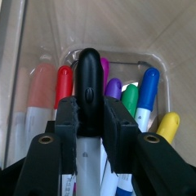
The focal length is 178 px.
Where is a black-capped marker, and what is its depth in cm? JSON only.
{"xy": [89, 82], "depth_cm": 9.9}
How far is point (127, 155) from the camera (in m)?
0.076
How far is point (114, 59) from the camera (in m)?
0.207
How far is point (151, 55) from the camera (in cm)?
20.8
